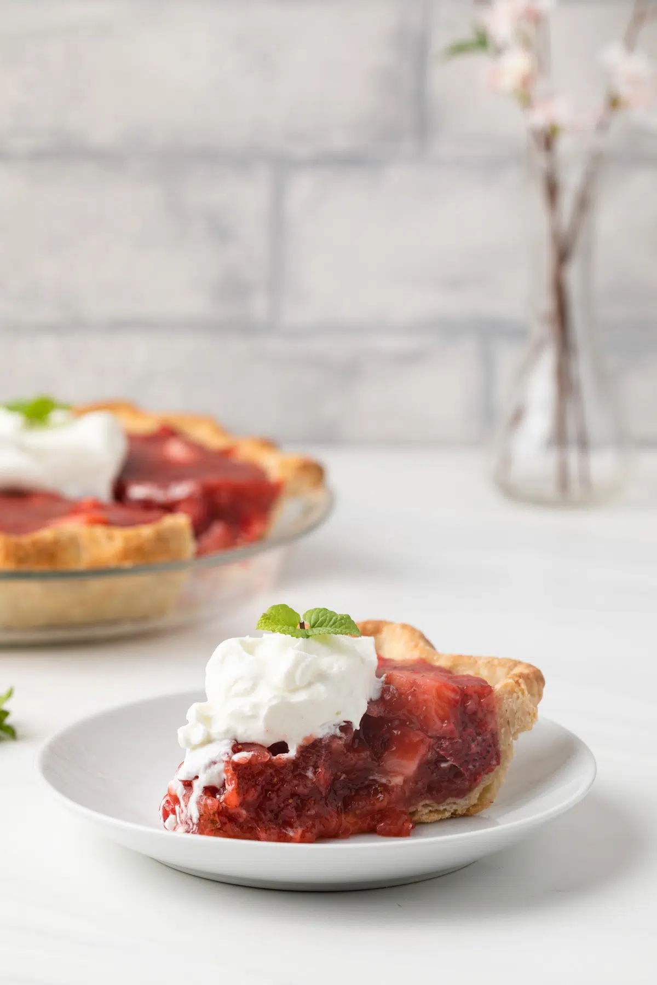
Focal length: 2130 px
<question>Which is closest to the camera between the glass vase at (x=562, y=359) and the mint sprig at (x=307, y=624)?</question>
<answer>That's the mint sprig.</answer>
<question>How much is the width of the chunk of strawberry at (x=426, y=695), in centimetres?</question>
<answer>Around 2.0 cm across.</answer>
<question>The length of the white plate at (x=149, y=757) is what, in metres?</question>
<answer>About 0.172 m, I think.</answer>
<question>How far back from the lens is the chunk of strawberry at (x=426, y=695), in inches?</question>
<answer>27.8 in.</answer>
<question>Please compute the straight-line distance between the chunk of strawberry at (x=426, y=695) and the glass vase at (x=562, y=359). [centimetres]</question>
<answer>Best guess: 58.1 cm.</answer>
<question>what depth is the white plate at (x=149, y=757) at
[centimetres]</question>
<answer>Somewhere near 73.0 cm.</answer>
